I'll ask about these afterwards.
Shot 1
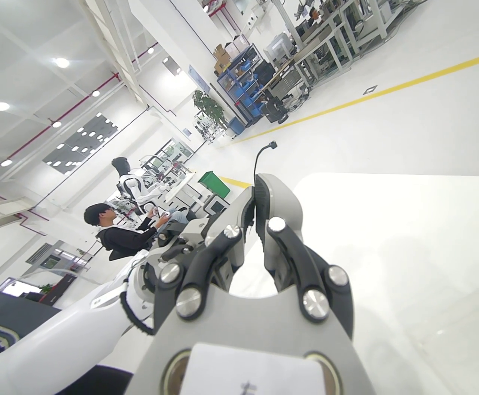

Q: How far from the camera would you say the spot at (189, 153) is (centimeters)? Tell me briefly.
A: It's roughly 613 centimetres from the lens.
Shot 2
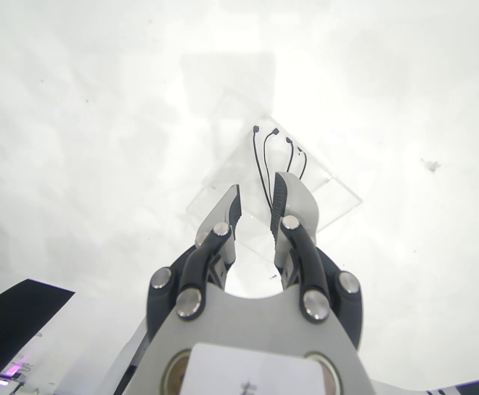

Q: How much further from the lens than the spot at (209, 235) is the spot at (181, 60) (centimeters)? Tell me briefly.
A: Roughly 4 centimetres farther from the camera.
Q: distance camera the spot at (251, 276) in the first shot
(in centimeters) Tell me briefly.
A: Maybe 40 centimetres.
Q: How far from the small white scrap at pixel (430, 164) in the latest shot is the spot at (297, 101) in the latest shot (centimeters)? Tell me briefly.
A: ~13 centimetres
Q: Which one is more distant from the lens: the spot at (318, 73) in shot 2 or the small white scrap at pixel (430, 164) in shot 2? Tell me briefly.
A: That would be the small white scrap at pixel (430, 164) in shot 2.
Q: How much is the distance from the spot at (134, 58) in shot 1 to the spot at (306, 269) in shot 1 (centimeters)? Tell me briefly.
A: The distance is about 758 centimetres.
